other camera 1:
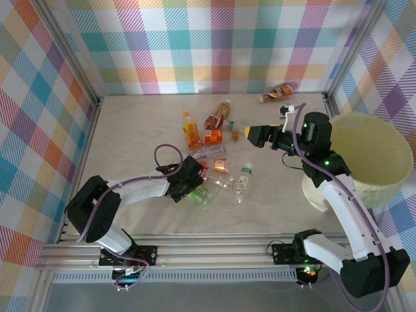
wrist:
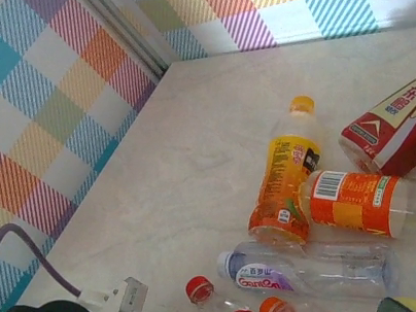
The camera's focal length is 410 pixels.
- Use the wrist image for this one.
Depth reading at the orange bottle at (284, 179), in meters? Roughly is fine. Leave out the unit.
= 0.46
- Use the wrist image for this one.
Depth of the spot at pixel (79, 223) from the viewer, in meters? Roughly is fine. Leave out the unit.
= 0.76
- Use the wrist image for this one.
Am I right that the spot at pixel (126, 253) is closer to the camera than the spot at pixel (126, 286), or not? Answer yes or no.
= no
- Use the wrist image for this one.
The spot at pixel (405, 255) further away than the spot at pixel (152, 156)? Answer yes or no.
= no
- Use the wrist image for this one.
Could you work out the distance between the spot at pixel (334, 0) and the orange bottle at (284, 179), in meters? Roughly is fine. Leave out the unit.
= 0.30
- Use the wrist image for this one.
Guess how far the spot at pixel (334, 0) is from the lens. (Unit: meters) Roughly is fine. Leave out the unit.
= 0.61
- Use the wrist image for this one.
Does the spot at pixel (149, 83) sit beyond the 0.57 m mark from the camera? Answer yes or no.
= yes
